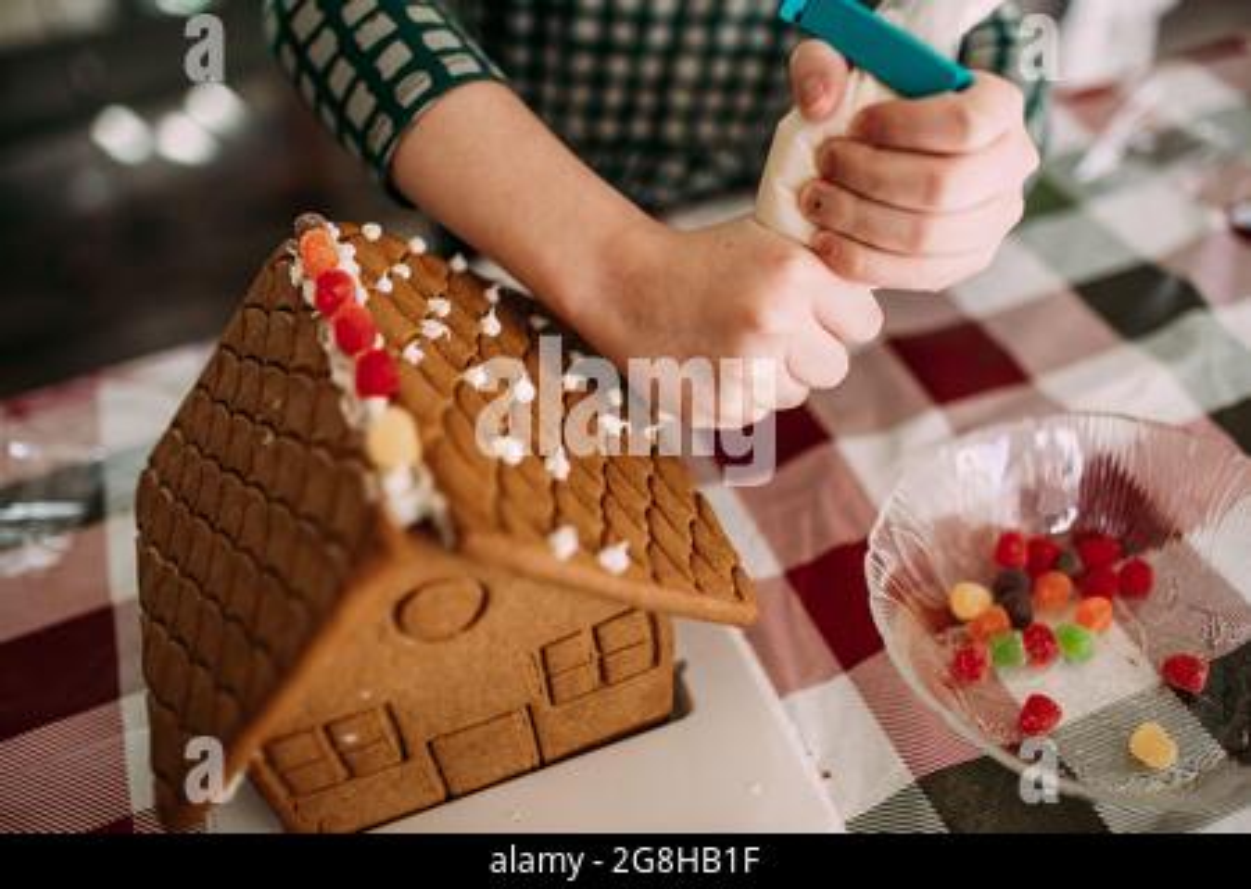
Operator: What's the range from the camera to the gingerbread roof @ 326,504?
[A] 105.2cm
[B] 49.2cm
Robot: B
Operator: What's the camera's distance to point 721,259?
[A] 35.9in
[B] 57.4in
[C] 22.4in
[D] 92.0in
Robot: C
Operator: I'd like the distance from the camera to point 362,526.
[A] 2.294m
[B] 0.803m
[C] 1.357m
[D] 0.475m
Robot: D
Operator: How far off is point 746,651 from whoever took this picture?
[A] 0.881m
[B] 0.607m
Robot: B
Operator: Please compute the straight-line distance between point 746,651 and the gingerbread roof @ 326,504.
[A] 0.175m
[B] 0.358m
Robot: A
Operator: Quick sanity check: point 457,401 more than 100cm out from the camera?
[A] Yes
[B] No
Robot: B
